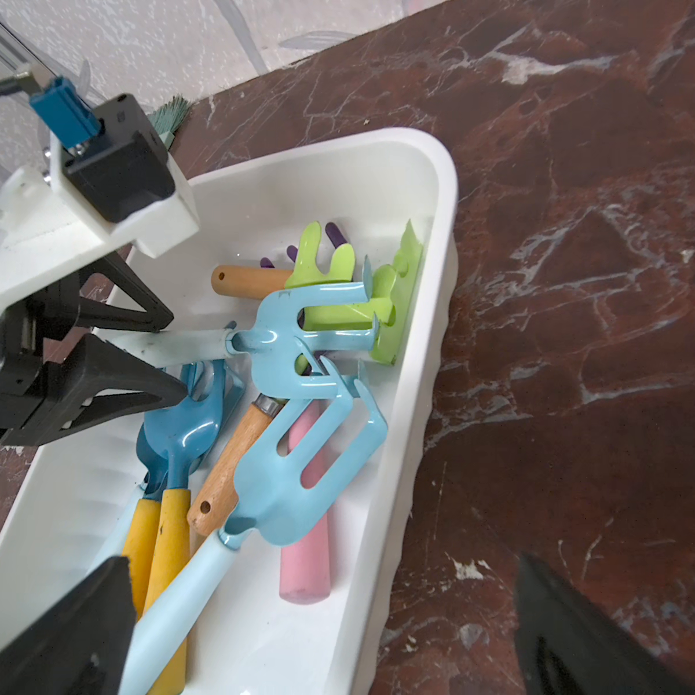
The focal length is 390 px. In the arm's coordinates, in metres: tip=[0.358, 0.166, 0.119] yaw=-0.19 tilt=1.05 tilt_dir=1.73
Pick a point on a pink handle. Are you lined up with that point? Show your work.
Pink handle: at (303, 542)
Spot straight below the gripper: (385, 573)
Gap right in the image ≈ -0.061 m
Gap up in the image ≈ 0.013 m
Image right, in the arm's axes = (cos(yaw), sin(yaw)) = (cos(-0.19), sin(-0.19)) = (0.982, -0.189)
Image up, in the arm's axes = (-sin(yaw), cos(yaw)) = (0.189, 0.982)
Move = gap right * image right + gap up * image up = -0.061 * (0.982, -0.189) + 0.013 * (0.189, 0.982) = (-0.057, 0.024) m
New position = tip + move = (0.358, 0.166) + (-0.057, 0.024) = (0.301, 0.190) m
Length of the move = sqrt((-0.057)^2 + 0.024^2) = 0.062 m
Lined up (within 0.02 m)? 0.062 >= 0.02, so no
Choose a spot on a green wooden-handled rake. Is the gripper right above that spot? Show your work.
Green wooden-handled rake: at (341, 276)
Spot straight below the gripper: (385, 573)
Gap right in the image ≈ -0.028 m
Gap up in the image ≈ 0.143 m
Image right, in the arm's axes = (cos(yaw), sin(yaw)) = (cos(-0.19), sin(-0.19)) = (0.982, -0.189)
Image up, in the arm's axes = (-sin(yaw), cos(yaw)) = (0.189, 0.982)
Move = gap right * image right + gap up * image up = -0.028 * (0.982, -0.189) + 0.143 * (0.189, 0.982) = (0.000, 0.146) m
New position = tip + move = (0.358, 0.166) + (0.000, 0.146) = (0.358, 0.312) m
Length of the move = sqrt(0.000^2 + 0.146^2) = 0.146 m
Lined up (within 0.02 m)? 0.146 >= 0.02, so no
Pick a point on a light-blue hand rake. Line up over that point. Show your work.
Light-blue hand rake: at (292, 337)
Spot straight below the gripper: (385, 573)
Gap right in the image ≈ -0.059 m
Gap up in the image ≈ 0.113 m
Image right, in the arm's axes = (cos(yaw), sin(yaw)) = (cos(-0.19), sin(-0.19)) = (0.982, -0.189)
Image up, in the arm's axes = (-sin(yaw), cos(yaw)) = (0.189, 0.982)
Move = gap right * image right + gap up * image up = -0.059 * (0.982, -0.189) + 0.113 * (0.189, 0.982) = (-0.037, 0.122) m
New position = tip + move = (0.358, 0.166) + (-0.037, 0.122) = (0.321, 0.288) m
Length of the move = sqrt((-0.037)^2 + 0.122^2) = 0.127 m
Already lined up (within 0.02 m)? 0.127 >= 0.02, so no
